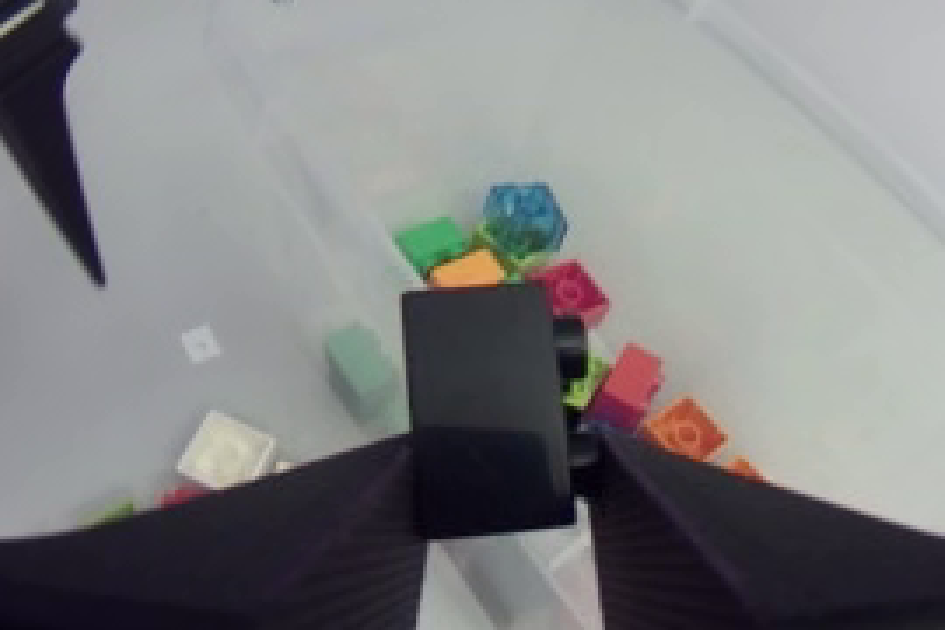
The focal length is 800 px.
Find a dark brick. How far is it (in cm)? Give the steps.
Pixel: (481, 407)
Edge pixels: (488, 287), (508, 535)
Apparent span = sqrt((508 - 488)^2 + (535 - 287)^2) = 249 px
True span: about 3.4 cm
Distance = focal length * true span / apparent span = 800 * 3.4 / 249 = 10.9 cm
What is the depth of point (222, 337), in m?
0.362
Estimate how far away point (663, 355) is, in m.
0.375
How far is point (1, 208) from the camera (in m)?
0.379
